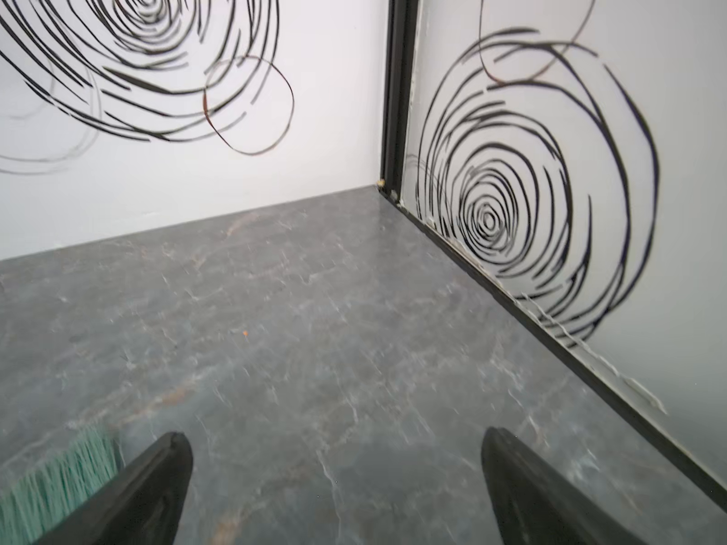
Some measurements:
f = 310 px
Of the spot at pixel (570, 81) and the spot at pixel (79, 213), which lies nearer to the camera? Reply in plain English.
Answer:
Looking at the spot at pixel (570, 81) and the spot at pixel (79, 213), the camera sits closer to the spot at pixel (570, 81).
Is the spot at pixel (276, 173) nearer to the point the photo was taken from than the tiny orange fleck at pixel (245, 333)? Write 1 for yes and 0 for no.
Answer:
0
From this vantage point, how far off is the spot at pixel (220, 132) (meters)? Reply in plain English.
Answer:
From the viewpoint of this photo, the spot at pixel (220, 132) is 0.41 meters away.
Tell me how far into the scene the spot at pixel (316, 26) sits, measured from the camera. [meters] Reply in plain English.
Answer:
From the look of it, the spot at pixel (316, 26) is 0.40 meters from the camera.
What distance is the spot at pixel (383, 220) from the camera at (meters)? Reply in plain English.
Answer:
The distance from the camera to the spot at pixel (383, 220) comes out to 0.41 meters.
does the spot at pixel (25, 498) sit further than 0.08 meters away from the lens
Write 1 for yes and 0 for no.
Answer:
1
